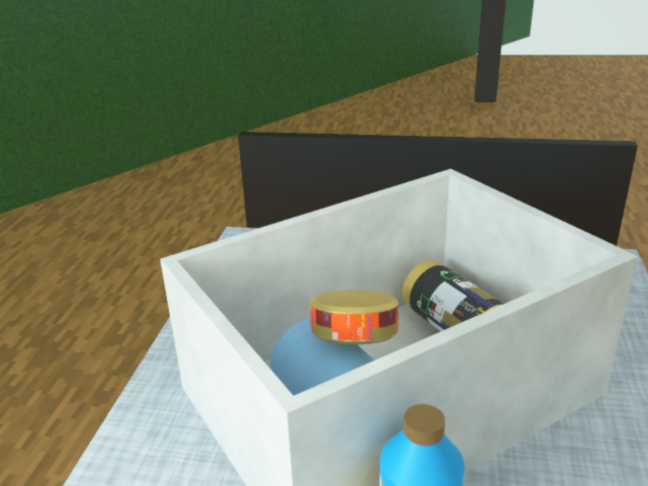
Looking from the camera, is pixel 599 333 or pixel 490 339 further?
pixel 599 333

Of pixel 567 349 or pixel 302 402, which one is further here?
pixel 567 349

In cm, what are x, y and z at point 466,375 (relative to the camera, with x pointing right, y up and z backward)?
(12.0, -11.2, -57.2)

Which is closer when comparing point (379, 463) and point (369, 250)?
point (379, 463)

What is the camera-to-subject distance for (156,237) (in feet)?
8.630

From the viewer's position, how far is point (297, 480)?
1.670 ft

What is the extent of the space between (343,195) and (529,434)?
0.600 m

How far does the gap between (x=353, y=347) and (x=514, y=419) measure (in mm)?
167

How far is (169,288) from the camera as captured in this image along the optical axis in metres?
0.668

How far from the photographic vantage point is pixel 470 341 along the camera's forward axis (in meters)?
0.556

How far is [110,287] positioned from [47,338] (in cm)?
31.6

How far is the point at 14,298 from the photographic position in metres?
2.277

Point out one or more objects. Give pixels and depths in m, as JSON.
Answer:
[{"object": "can", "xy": [354, 317], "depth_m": 0.607}]

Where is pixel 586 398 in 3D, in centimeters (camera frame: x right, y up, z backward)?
(27.2, -16.1, -70.8)

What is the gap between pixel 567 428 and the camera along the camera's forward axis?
684 millimetres

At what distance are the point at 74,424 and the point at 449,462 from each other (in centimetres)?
148.3

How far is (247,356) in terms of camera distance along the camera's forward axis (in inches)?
20.79

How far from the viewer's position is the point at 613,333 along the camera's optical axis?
680 millimetres
